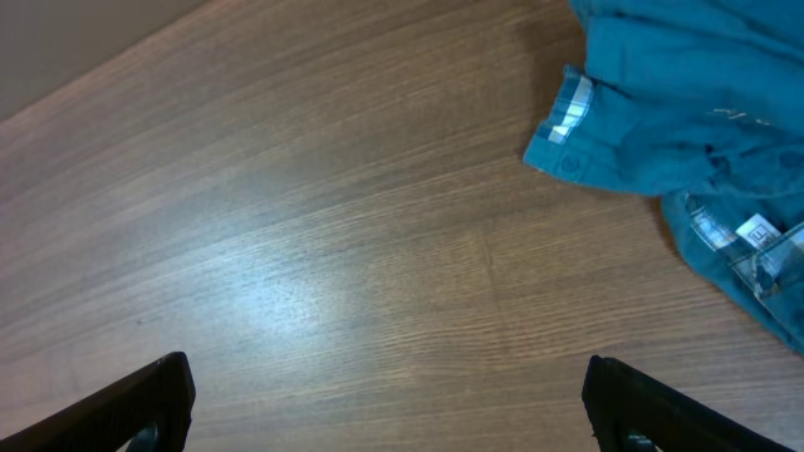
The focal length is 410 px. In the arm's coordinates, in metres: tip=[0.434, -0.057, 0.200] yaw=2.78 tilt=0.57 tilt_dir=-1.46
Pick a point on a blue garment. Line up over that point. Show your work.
Blue garment: pixel (673, 126)
Going straight down, the gripper lands at: (480, 295)
Offset right in the image ≈ 0.119 m
Offset up in the image ≈ 0.107 m
Image right, in the arm's axes = (cos(yaw), sin(yaw)) = (cos(2.78), sin(2.78)) = (-0.935, 0.354)
Image up, in the arm's axes = (-sin(yaw), cos(yaw)) = (-0.354, -0.935)
Move = offset right × image right + offset up × image up = 0.119 × (-0.935, 0.354) + 0.107 × (-0.354, -0.935) = (-0.149, -0.058) m
Target = tip + move = (0.434, -0.057) + (-0.149, -0.058) = (0.285, -0.115) m
Distance to move = √((-0.149)² + (-0.058)²) = 0.160 m
Already lined up (within 0.02 m)? 0.160 ≥ 0.02, so no
